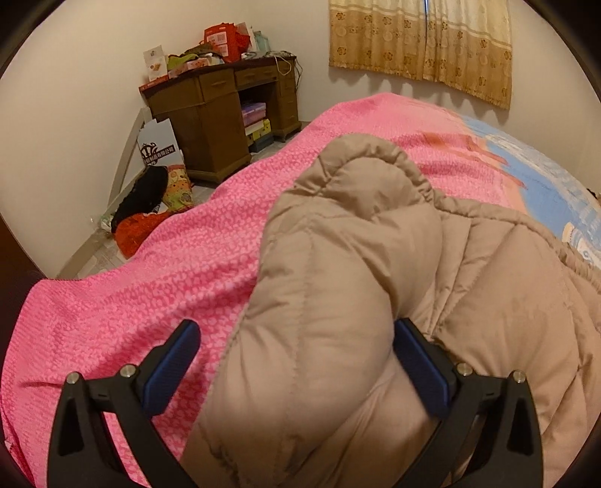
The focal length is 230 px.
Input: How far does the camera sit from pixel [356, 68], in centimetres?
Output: 130.1 centimetres.
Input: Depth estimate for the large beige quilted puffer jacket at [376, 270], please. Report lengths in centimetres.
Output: 9.4 centimetres.
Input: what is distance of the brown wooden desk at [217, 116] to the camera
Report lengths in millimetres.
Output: 1111 millimetres.
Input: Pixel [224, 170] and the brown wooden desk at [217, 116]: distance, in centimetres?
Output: 36.3 centimetres.
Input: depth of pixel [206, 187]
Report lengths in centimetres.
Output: 142.4 centimetres.
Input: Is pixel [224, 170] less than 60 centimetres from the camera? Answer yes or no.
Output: No.
